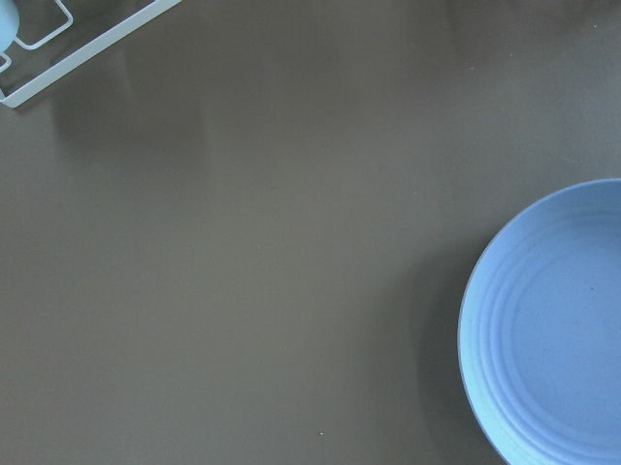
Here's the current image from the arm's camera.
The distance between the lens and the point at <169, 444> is 33 centimeters.
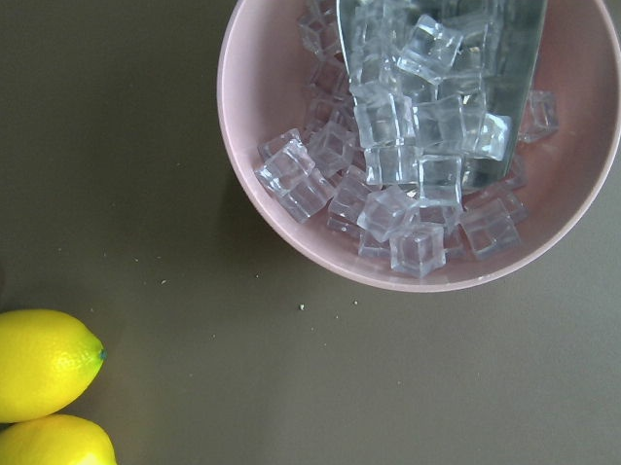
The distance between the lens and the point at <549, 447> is 31 centimeters.
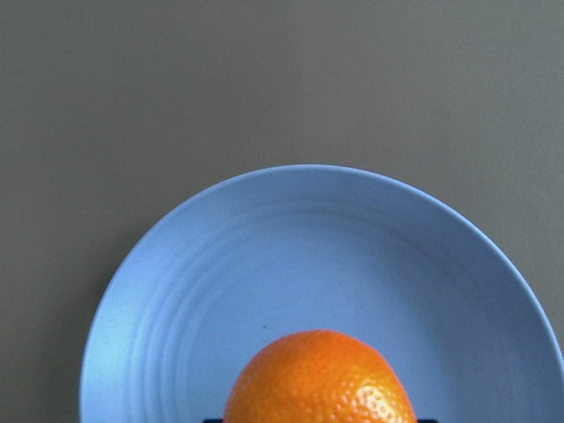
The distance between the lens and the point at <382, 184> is 19 centimeters.
